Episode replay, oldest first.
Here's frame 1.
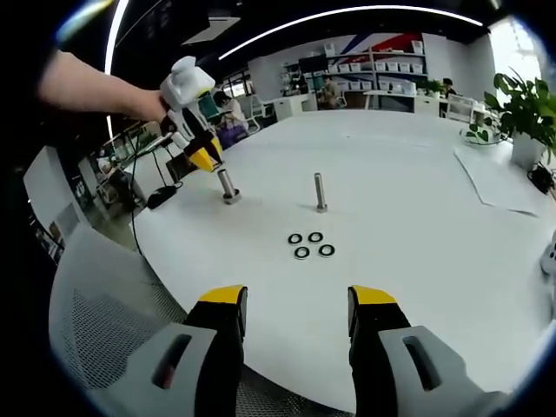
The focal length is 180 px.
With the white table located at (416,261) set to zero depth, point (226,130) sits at 200 cm.
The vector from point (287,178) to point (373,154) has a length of 22 cm.
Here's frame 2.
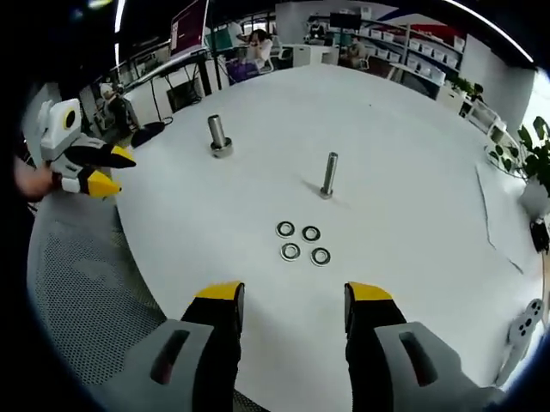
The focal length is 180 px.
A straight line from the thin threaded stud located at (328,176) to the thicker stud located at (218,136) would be 18 cm long.
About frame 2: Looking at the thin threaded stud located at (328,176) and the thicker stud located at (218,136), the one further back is the thicker stud.
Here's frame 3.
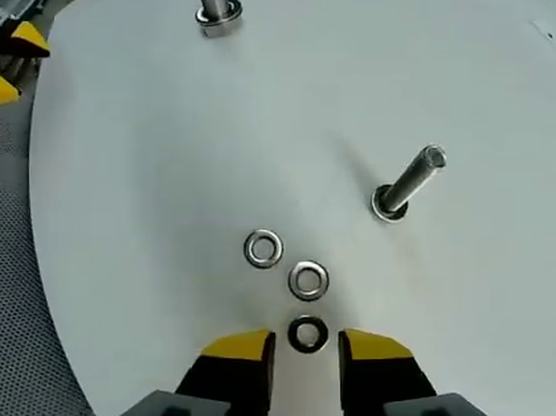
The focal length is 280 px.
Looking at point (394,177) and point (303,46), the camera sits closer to point (394,177).
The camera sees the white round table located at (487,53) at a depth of 17 cm.
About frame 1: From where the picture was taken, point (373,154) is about 41 cm away.
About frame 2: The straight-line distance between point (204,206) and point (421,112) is 68 cm.
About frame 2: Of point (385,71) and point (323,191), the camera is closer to point (323,191).
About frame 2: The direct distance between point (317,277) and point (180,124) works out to 48 cm.
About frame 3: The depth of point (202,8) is 17 cm.
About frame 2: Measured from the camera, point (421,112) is 43 cm away.
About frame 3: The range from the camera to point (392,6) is 19 cm.
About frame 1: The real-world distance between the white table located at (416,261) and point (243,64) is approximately 615 cm.
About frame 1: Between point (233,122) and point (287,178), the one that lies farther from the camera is point (233,122).
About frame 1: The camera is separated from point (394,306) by 8 cm.
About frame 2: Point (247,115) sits 37 cm from the camera.
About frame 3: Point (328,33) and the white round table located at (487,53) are 15 cm apart.
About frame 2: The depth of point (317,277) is 16 cm.
